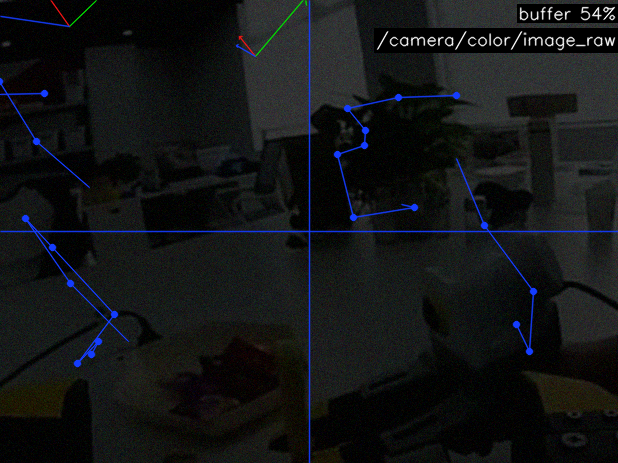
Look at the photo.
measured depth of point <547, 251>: 20.2 centimeters
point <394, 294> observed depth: 62.9 centimeters
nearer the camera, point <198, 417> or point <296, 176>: point <198, 417>
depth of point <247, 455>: 32.3 centimeters
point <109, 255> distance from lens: 263.0 centimeters
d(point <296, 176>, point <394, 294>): 61.7 centimeters
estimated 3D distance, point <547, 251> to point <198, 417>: 29.6 centimeters
